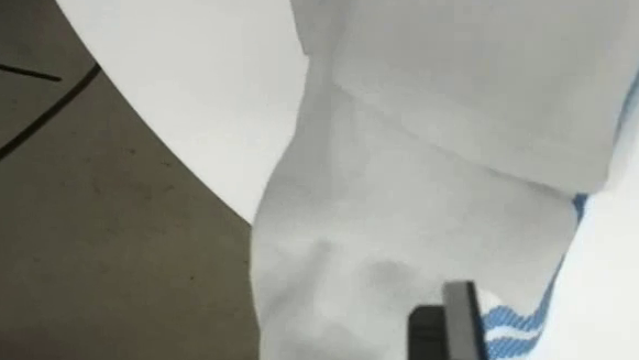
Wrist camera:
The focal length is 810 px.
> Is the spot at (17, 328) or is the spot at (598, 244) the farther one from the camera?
spot at (17, 328)
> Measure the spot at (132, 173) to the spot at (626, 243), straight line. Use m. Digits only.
0.99
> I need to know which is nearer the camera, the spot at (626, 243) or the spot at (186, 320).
spot at (626, 243)
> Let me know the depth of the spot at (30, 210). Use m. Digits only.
1.40
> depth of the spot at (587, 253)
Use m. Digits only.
0.49
